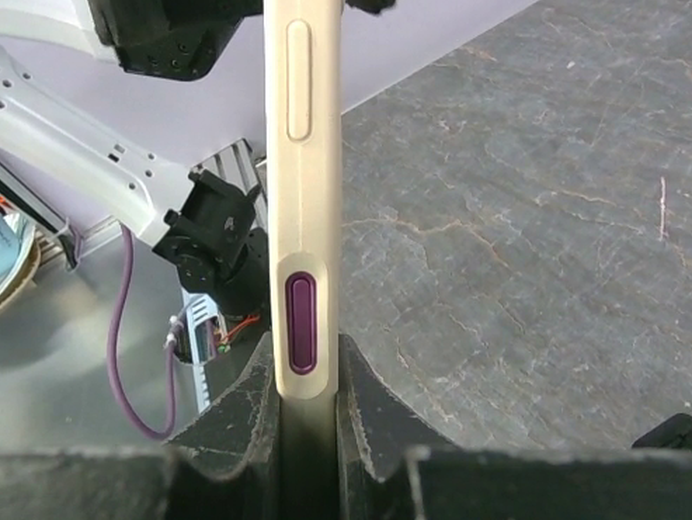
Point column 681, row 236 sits 0.438m from the camera.
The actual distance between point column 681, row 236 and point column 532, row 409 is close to 0.183m.
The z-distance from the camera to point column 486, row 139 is 0.593m.
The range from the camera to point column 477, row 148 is 0.592m.
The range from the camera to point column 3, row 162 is 0.694m.
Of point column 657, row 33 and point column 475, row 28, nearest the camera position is point column 657, row 33.
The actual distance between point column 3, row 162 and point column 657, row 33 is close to 0.790m.
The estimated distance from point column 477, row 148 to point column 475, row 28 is 0.291m.
